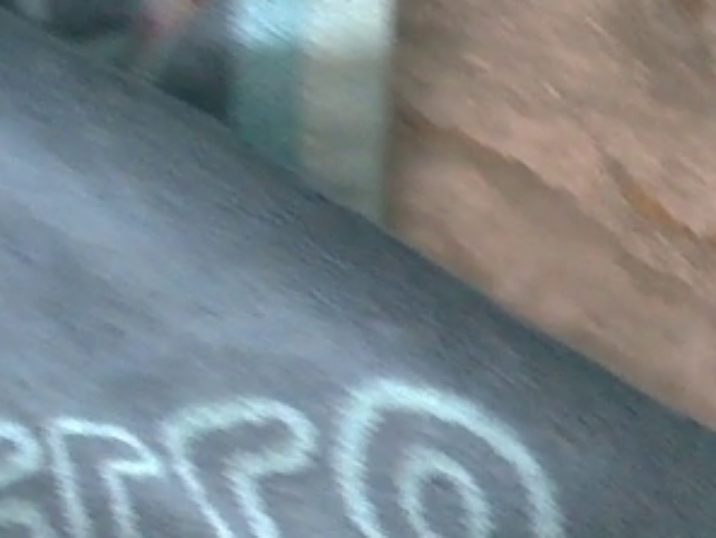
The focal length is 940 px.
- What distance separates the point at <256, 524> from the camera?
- 16.8 cm.
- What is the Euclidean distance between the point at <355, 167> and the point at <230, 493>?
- Straight line: 6.1 cm.
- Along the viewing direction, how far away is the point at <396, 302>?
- 14.6 cm from the camera.
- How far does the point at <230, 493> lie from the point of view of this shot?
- Somewhere near 16.7 cm.
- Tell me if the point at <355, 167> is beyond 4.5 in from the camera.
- yep
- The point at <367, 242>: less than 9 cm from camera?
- nope
